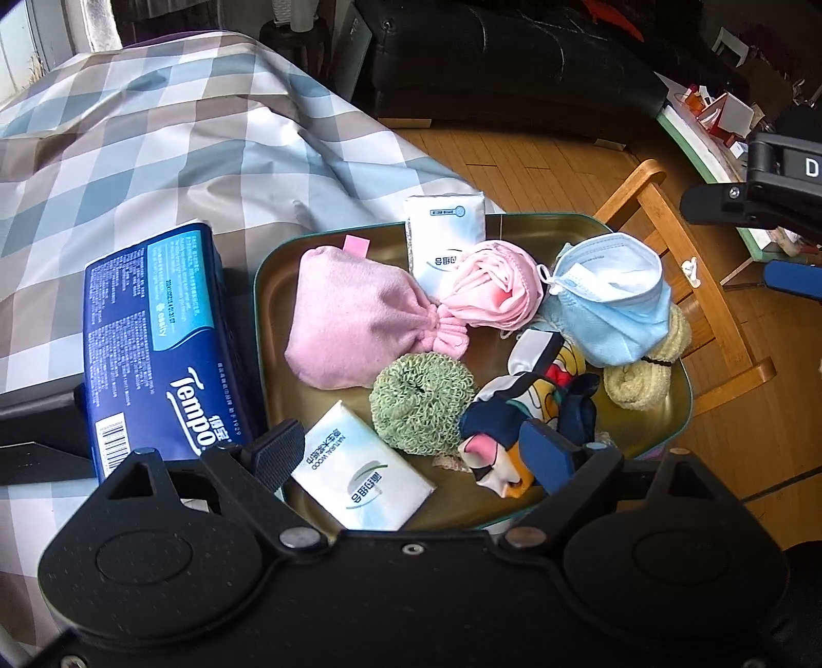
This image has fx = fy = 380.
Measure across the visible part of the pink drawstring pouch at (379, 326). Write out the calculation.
True size: about 11.0 cm
Opposite edges: (294, 312), (468, 341)
Size in pixels = sqrt((468 - 294)^2 + (341 - 312)^2) = 176 px
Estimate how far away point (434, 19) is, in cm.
68.2
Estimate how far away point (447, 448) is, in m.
0.203
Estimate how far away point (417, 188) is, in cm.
35.6
